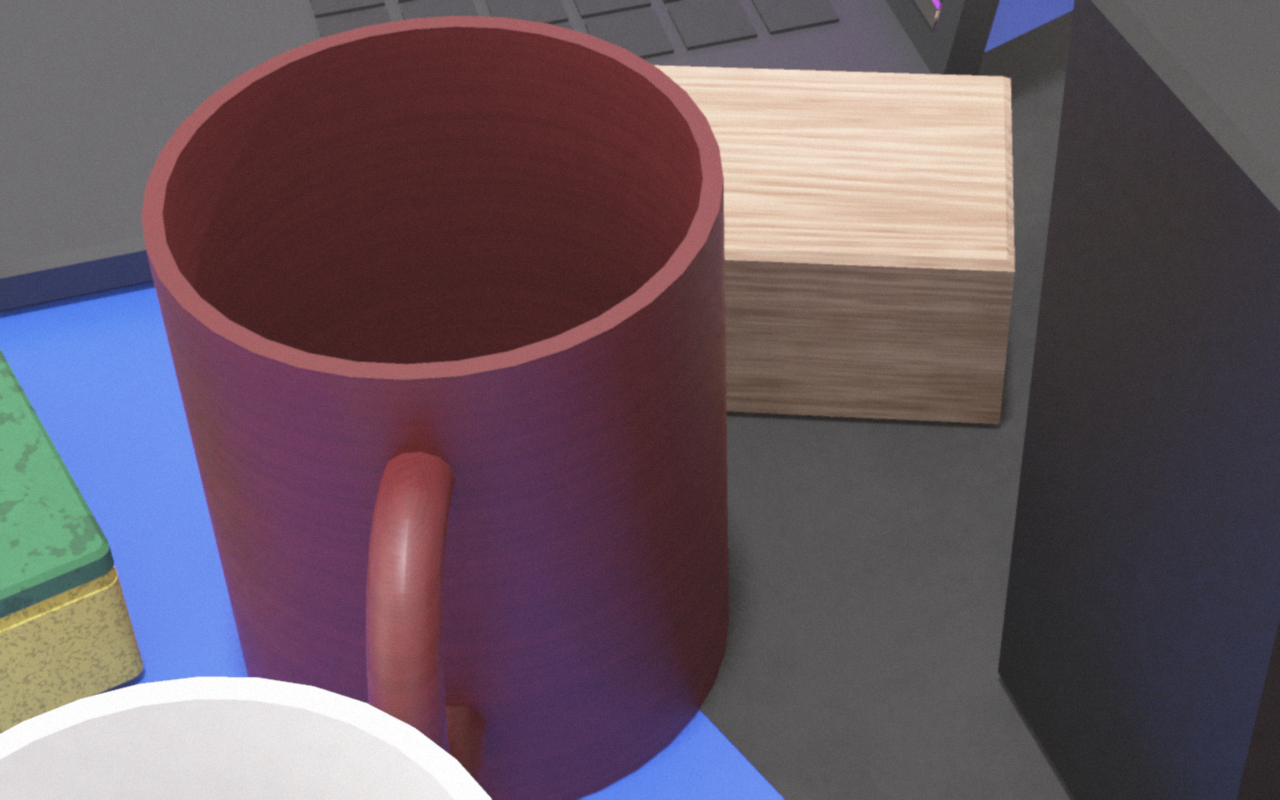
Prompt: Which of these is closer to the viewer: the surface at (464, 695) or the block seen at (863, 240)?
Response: The surface at (464, 695)

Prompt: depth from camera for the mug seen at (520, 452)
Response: Approx. 12.4 inches

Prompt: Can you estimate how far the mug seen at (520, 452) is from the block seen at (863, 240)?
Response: Approx. 4.5 inches

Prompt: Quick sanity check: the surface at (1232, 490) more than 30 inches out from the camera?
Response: No

